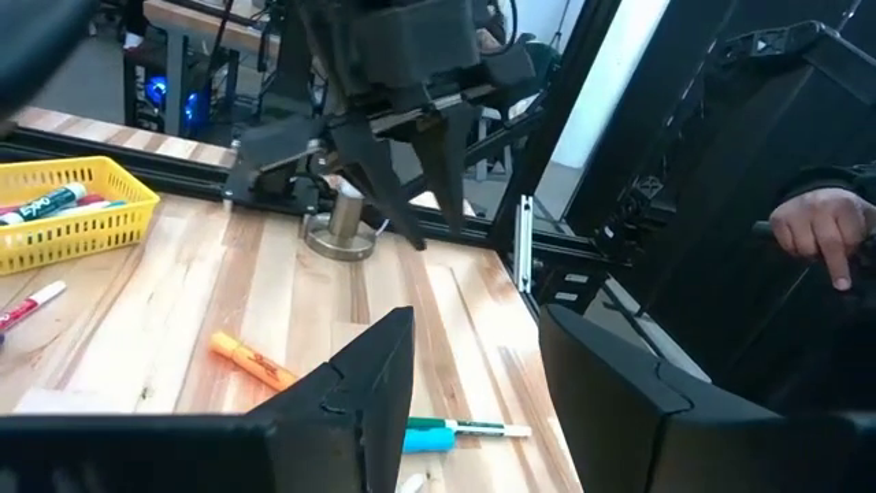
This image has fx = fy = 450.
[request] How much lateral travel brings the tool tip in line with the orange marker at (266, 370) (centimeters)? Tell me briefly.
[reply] 16.2 centimeters left, approximately.
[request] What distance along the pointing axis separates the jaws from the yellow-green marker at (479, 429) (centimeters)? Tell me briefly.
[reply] 23.1 centimeters more.
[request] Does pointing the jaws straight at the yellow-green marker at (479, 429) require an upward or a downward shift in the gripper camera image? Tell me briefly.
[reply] Down, in the image.
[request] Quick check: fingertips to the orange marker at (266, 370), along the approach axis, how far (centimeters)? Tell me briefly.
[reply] The orange marker at (266, 370): 22.6 centimeters.
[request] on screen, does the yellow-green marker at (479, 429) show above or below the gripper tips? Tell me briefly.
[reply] In the picture, the yellow-green marker at (479, 429) is below the gripper tips.
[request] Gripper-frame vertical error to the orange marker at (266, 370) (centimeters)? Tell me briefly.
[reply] Should be 17.2 centimeters down.
